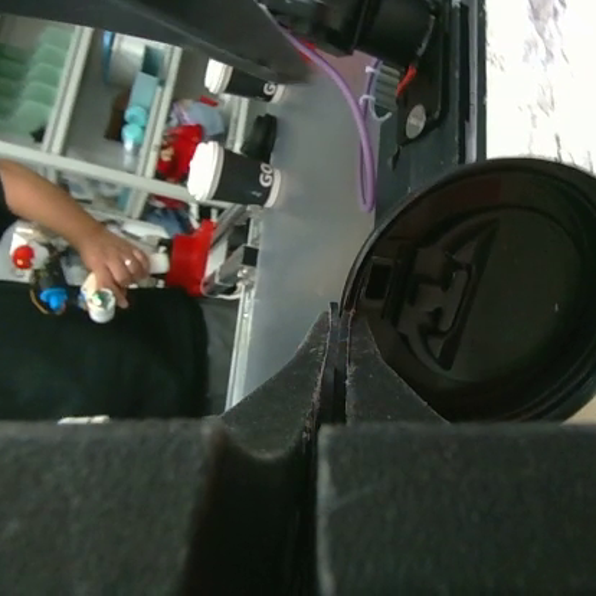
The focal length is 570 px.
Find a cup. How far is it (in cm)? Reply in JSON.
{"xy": [223, 174], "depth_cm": 80.9}
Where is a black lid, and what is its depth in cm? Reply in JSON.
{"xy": [498, 287], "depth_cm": 16.2}
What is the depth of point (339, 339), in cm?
12.3
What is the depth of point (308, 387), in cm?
9.4
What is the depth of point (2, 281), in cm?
92.1
